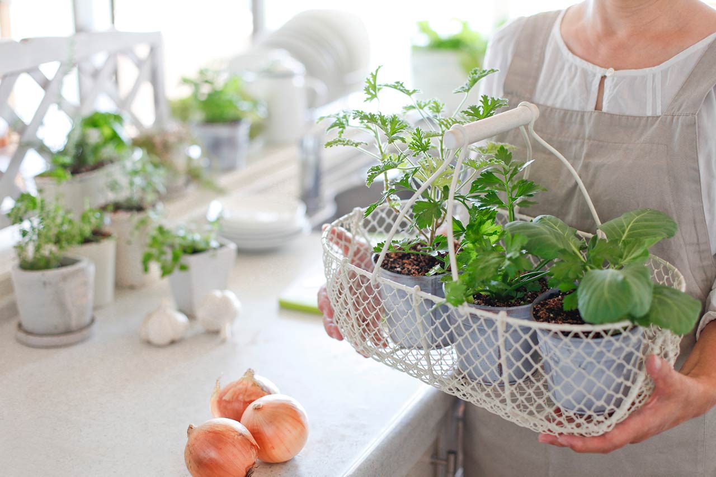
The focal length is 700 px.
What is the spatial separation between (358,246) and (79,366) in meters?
0.47

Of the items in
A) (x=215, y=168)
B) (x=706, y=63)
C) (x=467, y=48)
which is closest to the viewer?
(x=706, y=63)

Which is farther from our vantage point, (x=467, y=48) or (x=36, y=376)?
(x=467, y=48)

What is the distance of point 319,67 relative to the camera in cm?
242

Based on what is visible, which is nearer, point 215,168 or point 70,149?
point 70,149

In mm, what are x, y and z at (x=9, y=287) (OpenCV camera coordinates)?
(-593, 83, 1197)

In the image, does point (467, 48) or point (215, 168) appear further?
point (467, 48)

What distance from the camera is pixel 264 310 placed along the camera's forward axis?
125 cm

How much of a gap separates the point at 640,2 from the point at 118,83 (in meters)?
1.51

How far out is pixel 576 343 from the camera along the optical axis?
2.01ft

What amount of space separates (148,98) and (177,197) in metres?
0.37

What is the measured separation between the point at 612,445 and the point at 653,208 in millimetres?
303

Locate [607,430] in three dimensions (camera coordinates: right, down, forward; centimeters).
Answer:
(23, 18, 65)

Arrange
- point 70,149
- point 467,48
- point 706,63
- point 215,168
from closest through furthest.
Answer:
point 706,63 → point 70,149 → point 215,168 → point 467,48

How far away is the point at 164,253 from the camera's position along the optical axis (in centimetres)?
119

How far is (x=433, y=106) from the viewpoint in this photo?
78 cm

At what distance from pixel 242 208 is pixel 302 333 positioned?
51cm

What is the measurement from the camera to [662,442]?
34.5 inches

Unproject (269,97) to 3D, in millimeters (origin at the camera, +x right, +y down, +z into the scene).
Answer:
(-256, -411, 2045)

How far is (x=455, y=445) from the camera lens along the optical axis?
3.76 ft

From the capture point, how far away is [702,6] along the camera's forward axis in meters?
0.84

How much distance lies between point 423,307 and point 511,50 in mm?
404

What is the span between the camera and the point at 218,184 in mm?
1721
